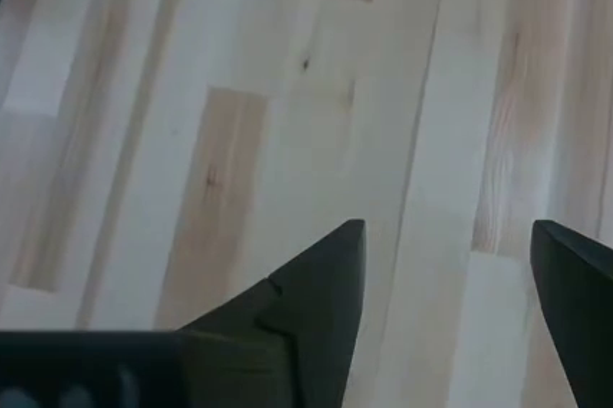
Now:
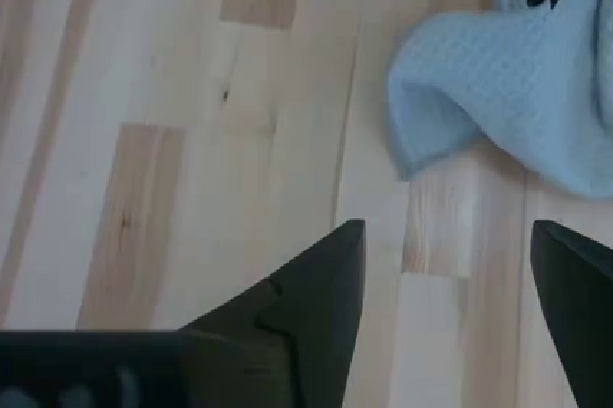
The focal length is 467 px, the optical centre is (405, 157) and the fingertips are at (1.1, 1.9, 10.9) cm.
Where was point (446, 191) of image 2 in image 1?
[522, 163]
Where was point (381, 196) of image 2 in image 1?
[455, 165]
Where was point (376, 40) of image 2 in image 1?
[458, 13]
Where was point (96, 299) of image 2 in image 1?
[183, 252]
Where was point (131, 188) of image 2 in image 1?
[216, 150]
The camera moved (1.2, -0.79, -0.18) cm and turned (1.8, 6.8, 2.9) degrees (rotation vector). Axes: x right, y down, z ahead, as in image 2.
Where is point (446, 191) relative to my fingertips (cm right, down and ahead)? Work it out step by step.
In image 1: (522, 163)
Lens distortion: small
With the camera's turn undone = (522, 163) rotated by (-1.8, -6.8, -2.9) degrees = (465, 173)
Parallax in x = 465 - 446 = 19 px
Pixels from centre = 465 - 405 = 60 px
Depth = (focal length * move right - pixels from centre * move ahead) / parallax = (467 * 1.2 - 60 * (-0.18)) / 19 = (560.4 - (-10.8)) / 19 = 571.2 / 19 = 30.1 cm
Right of the camera = (x - centre x) * depth / focal length = (446 - 405) * 30.1 / 467 = 2.6 cm
Down from the camera = (y - centre y) * depth / focal length = (191 - 157) * 30.1 / 467 = 2.2 cm
Offset = (right, down, depth) - fingertips = (2.6, 2.2, 30.1) - (1.1, 1.9, 10.9) = (1.5, 0.3, 19.2) cm
Is that point where the fingertips would close? no
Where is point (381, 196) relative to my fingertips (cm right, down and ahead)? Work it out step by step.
In image 1: (455, 165)
Lens distortion: small
With the camera's turn undone = (455, 165) rotated by (-1.8, -6.8, -2.9) degrees = (400, 178)
Parallax in x = 400 - 381 = 19 px
Pixels from centre = 400 - 405 = -5 px
Depth = (focal length * move right - pixels from centre * move ahead) / parallax = (467 * 1.2 - (-5) * (-0.18)) / 19 = (560.4 - 0.9) / 19 = 559.5 / 19 = 29.4 cm
Right of the camera = (x - centre x) * depth / focal length = (381 - 405) * 29.4 / 467 = -1.5 cm
Down from the camera = (y - centre y) * depth / focal length = (196 - 157) * 29.4 / 467 = 2.5 cm
Offset = (right, down, depth) - fingertips = (-1.5, 2.5, 29.4) - (1.1, 1.9, 10.9) = (-2.6, 0.6, 18.5) cm
Is that point where the fingertips would close? no
